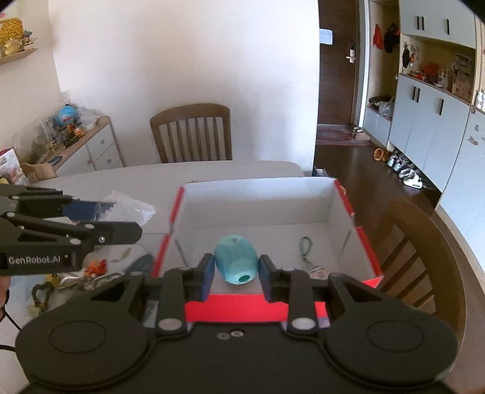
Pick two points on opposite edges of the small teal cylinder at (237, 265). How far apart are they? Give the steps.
Actual size ≈ 3.2 cm
Edge pixels: (232, 235), (241, 284)
Size in the image = √((241 - 232)² + (284 - 235)²) = 50 px
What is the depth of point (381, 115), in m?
2.06
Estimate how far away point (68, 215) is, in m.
0.16
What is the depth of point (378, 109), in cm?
213.6
